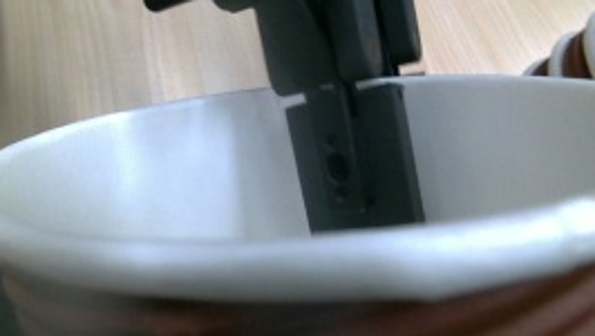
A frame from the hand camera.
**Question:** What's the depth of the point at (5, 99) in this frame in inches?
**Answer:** Around 7.7 in.

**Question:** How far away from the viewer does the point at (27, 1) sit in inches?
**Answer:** Roughly 8.9 in from the viewpoint.

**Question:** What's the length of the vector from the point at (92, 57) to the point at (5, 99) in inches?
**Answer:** My estimate is 1.8 in.

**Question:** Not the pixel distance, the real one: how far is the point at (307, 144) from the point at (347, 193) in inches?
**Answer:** The distance is about 0.4 in.

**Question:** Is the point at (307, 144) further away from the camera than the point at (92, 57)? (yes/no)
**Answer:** no

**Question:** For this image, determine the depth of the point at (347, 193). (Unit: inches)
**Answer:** I'd estimate 3.4 in.

